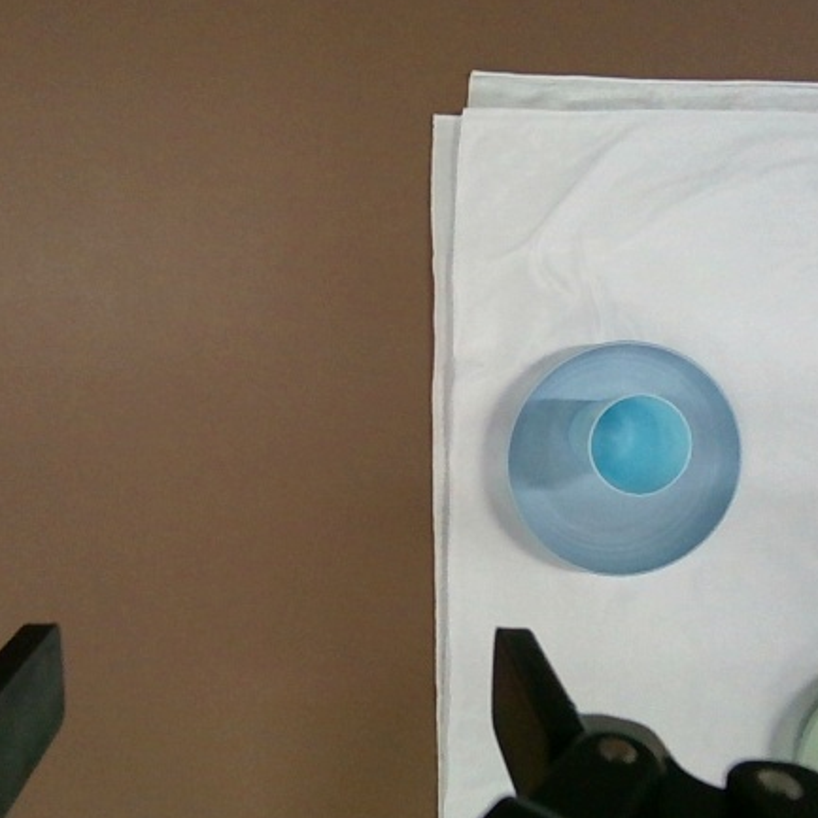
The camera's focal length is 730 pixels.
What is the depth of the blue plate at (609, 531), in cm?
61.8
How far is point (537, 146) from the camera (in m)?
0.609
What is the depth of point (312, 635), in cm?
64.7
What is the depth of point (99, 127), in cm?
61.2
